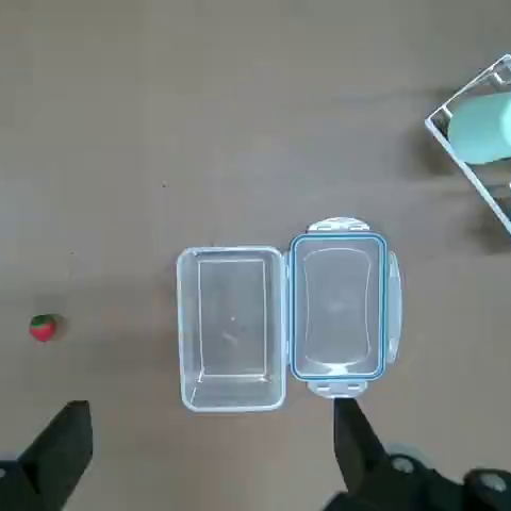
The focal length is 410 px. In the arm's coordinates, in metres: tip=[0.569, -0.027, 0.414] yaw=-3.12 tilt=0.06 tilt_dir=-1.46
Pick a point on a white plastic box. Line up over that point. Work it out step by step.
White plastic box: at (316, 309)
Spot straight below the gripper: (235, 281)
Offset right in the image ≈ 0.110 m
Offset up in the image ≈ -0.038 m
Image right, in the arm's axes = (cos(yaw), sin(yaw)) = (cos(-3.12), sin(-3.12)) = (-1.000, -0.022)
Image up, in the arm's axes = (-sin(yaw), cos(yaw)) = (0.022, -1.000)
Move = offset right × image right + offset up × image up = 0.110 × (-1.000, -0.022) + (-0.038) × (0.022, -1.000) = (-0.111, 0.036) m
New position = tip + move = (0.569, -0.027) + (-0.111, 0.036) = (0.458, 0.009) m
Length of the move = √((-0.111)² + 0.036²) = 0.117 m
Lined up before moving (within 0.02 m)? 0.117 ≥ 0.02, so no
